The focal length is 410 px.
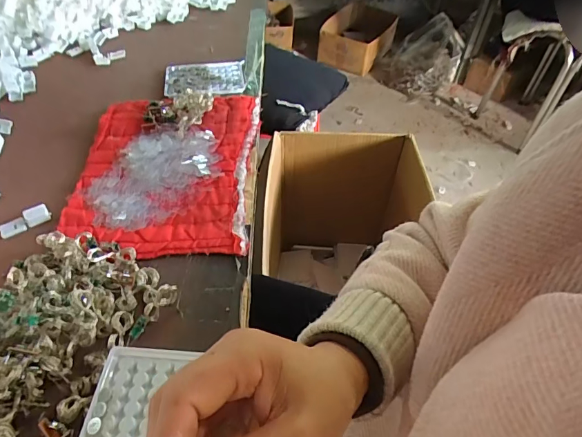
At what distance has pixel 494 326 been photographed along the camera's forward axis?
0.751 feet

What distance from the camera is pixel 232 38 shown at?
2.657 feet

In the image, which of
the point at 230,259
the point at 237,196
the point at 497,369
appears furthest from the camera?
the point at 237,196

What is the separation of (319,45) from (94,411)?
214.3cm

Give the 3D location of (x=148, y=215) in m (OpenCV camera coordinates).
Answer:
(-0.169, -0.004, 0.475)

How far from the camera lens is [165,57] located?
798 millimetres

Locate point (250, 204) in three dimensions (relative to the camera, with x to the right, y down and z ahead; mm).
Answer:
(-50, -18, 503)

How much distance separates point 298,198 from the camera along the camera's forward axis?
1.15 metres

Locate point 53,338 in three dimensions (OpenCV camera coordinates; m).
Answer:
(-0.210, 0.106, 0.352)

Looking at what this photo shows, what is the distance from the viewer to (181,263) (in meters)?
0.44

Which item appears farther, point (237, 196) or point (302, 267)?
point (302, 267)

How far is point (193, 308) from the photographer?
1.325ft

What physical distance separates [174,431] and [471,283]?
0.561ft

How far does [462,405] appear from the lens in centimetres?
20.1

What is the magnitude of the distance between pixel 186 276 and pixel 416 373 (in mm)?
260

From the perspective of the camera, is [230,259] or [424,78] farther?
[424,78]

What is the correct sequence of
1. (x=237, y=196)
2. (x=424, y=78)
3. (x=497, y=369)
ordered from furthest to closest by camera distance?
(x=424, y=78) > (x=237, y=196) > (x=497, y=369)

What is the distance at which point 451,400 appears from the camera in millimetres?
209

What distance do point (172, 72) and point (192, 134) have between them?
0.619 feet

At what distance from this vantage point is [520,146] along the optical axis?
5.656 ft

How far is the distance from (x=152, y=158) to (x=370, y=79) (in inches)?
70.89

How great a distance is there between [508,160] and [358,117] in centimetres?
64.9

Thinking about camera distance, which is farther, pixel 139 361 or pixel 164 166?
pixel 164 166
